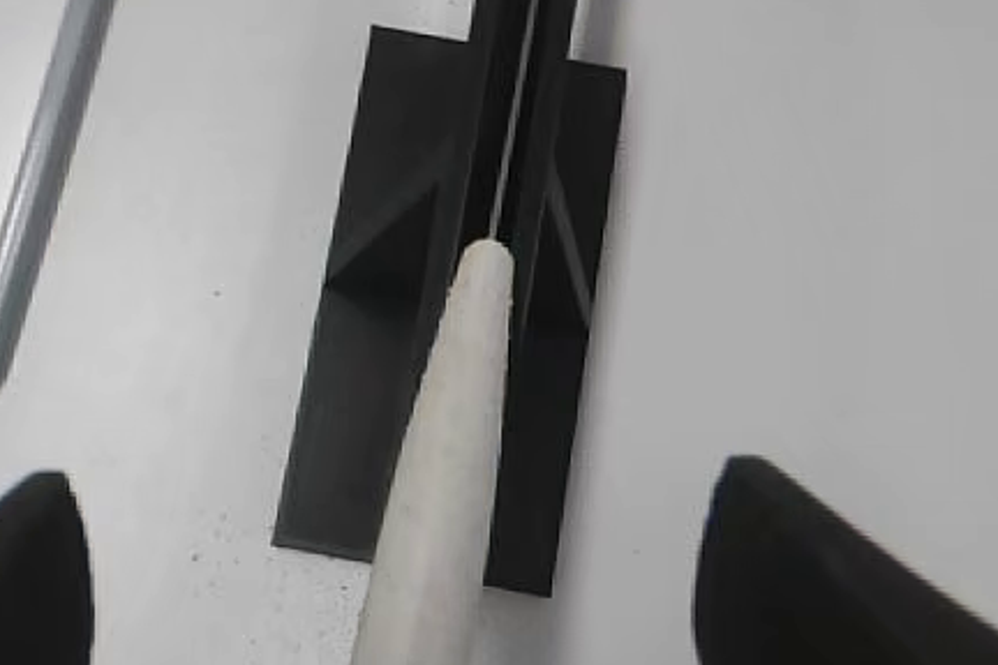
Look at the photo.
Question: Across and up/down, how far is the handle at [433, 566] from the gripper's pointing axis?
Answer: It's 0.2 inches to the right and 1.4 inches down in the gripper's frame.

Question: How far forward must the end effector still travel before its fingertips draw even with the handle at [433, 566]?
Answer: Still 1.8 inches.

